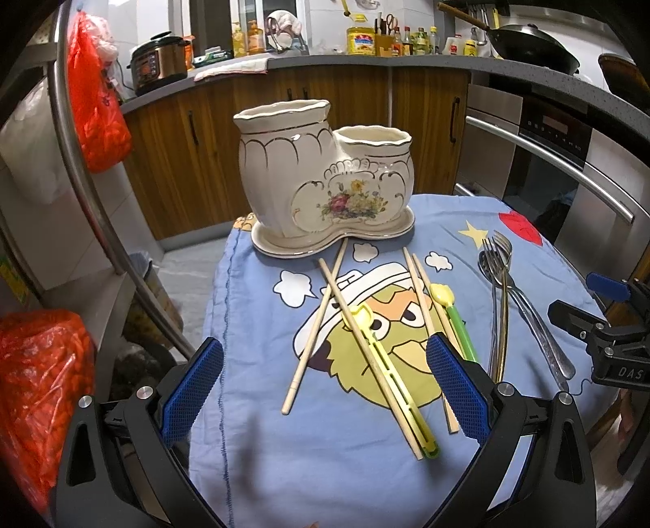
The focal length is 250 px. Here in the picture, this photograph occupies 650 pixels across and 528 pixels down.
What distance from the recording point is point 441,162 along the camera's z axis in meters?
0.729

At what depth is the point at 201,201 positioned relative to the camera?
40.01 inches

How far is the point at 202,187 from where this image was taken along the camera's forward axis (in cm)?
97.4

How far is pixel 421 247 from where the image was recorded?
0.271 meters

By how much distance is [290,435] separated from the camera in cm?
13.6

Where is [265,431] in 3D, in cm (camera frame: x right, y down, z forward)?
(-4.0, 10.8, 13.7)

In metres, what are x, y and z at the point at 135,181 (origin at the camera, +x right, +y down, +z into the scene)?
(-0.854, -0.390, 0.836)

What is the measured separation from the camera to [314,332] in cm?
19.4

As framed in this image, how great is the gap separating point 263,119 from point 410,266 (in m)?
0.193

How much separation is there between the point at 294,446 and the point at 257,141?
222mm

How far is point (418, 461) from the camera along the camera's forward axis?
0.116m

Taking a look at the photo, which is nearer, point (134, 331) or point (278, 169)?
point (278, 169)

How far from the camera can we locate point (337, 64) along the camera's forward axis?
0.742m

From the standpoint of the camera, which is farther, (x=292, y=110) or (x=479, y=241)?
(x=479, y=241)

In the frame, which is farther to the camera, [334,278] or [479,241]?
[479,241]

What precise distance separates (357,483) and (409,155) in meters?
0.274

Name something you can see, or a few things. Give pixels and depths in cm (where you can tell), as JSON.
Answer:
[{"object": "cream ceramic two-pot holder", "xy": [325, 182], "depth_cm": 20.3}, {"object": "metal rack post", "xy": [81, 162]}]

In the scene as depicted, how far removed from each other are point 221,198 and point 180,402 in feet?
3.665
